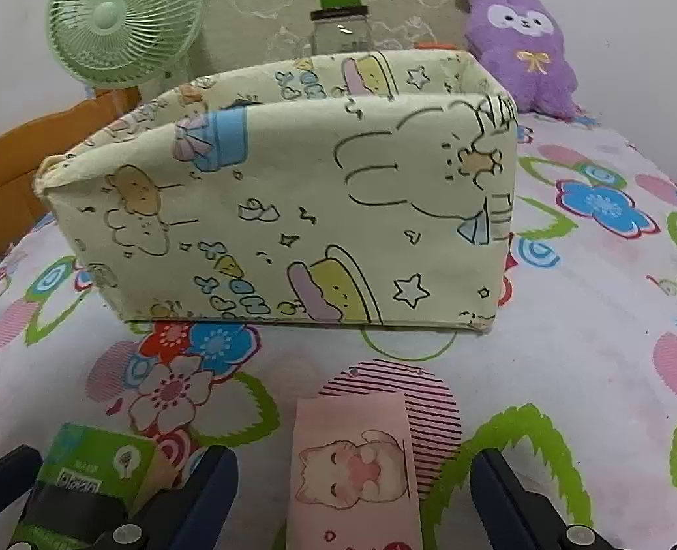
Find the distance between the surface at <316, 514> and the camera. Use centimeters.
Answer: Somewhere near 10.2 cm.
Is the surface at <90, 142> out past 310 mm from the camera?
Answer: no
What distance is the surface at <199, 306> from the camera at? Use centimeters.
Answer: I'd estimate 17.7 cm.
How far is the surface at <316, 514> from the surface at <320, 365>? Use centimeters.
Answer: It comes to 6.7 cm.
